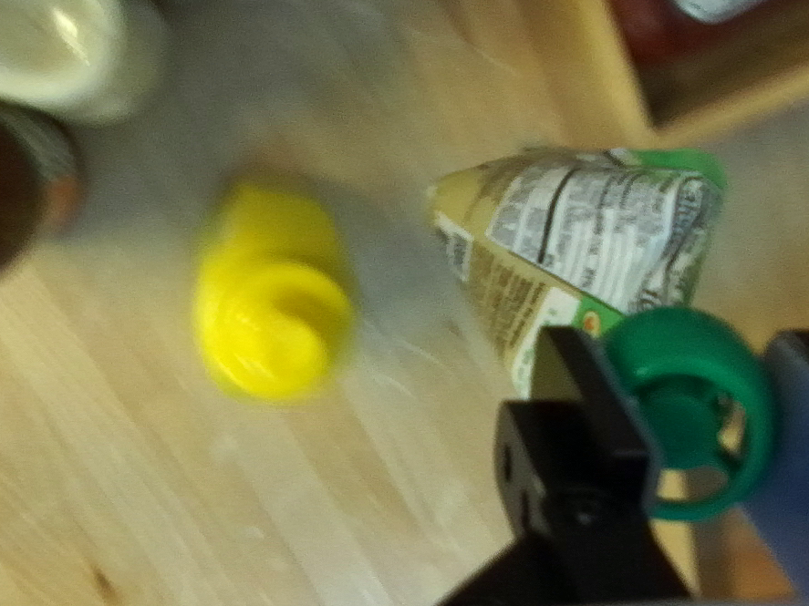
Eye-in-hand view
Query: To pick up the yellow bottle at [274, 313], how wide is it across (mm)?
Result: 47
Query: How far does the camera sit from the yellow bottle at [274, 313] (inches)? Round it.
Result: 10
